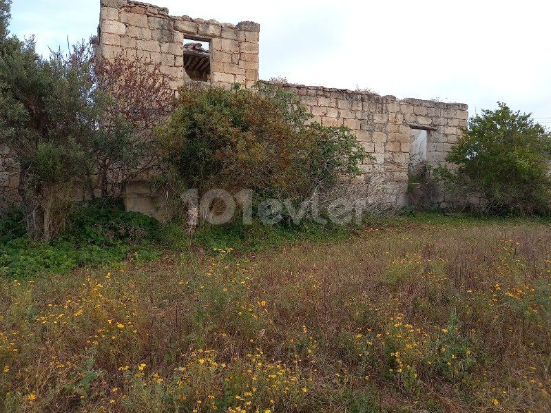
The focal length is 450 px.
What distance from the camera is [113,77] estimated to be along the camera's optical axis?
25.7 ft

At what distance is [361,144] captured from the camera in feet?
37.3

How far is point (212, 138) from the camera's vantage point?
24.3 ft

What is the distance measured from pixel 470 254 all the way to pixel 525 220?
6.45 m

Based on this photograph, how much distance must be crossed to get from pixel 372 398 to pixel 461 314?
1612 mm

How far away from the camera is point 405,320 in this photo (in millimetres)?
4246

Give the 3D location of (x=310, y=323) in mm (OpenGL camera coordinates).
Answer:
(326, -1100, -4211)

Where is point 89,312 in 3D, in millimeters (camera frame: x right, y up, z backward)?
(-1611, -918, -3902)

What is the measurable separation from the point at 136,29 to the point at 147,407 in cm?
780

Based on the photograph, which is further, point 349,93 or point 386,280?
point 349,93

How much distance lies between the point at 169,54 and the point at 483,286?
720cm

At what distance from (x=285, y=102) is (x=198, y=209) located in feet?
10.2

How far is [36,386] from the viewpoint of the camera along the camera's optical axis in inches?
119

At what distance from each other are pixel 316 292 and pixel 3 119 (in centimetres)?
509

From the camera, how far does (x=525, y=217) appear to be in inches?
465

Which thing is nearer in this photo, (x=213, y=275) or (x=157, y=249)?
(x=213, y=275)

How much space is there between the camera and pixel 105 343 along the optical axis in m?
3.58

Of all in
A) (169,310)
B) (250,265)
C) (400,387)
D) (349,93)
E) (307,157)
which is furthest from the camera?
(349,93)

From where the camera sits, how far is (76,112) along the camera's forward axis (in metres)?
6.80

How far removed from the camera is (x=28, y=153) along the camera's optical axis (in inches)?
261

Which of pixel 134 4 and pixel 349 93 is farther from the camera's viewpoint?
pixel 349 93

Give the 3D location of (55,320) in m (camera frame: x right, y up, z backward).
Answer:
(-1.86, -0.97, -3.81)

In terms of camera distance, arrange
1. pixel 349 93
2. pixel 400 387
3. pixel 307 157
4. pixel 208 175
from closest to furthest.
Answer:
1. pixel 400 387
2. pixel 208 175
3. pixel 307 157
4. pixel 349 93
